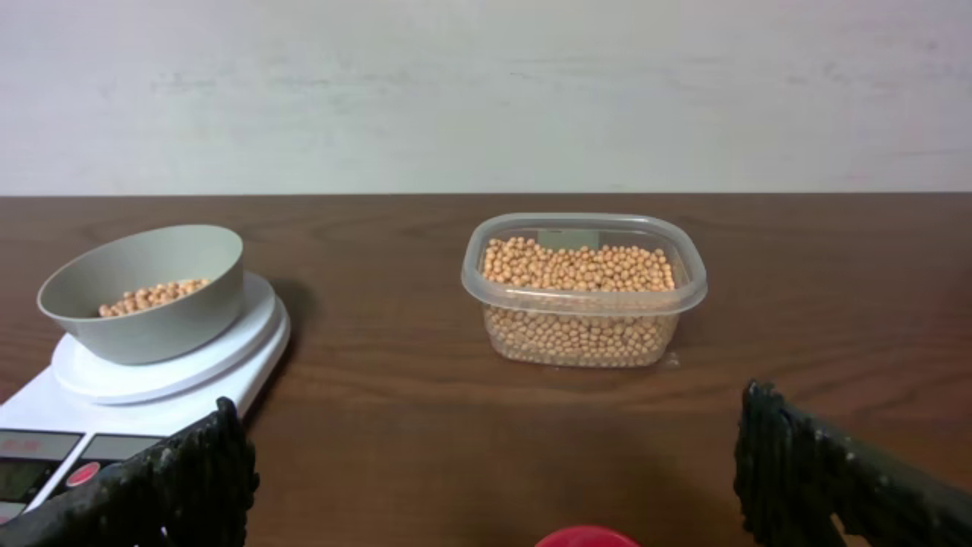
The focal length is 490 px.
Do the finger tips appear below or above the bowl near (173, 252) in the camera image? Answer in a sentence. The finger tips appear below the bowl near (173, 252) in the camera image.
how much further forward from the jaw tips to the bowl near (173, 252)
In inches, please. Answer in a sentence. In the pointing direction, the distance still to close between the jaws and the bowl near (173, 252) is 10.7 inches.
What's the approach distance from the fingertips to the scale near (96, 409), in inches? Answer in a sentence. The scale lies ahead of the gripper tips, along the gripper axis, by 6.4 inches.
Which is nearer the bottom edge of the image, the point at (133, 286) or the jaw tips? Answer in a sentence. The jaw tips are nearer the bottom of the image than the point at (133, 286).
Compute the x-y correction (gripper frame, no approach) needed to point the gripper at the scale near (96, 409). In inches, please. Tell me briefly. The gripper should go 9.4 inches left and 5.1 inches down.
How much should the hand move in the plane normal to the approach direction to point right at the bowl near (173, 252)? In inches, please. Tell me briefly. The gripper should go 9.3 inches left and 2.8 inches down.
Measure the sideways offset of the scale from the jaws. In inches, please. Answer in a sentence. The lateral offset of the scale from the gripper fingertips is 9.4 inches left.
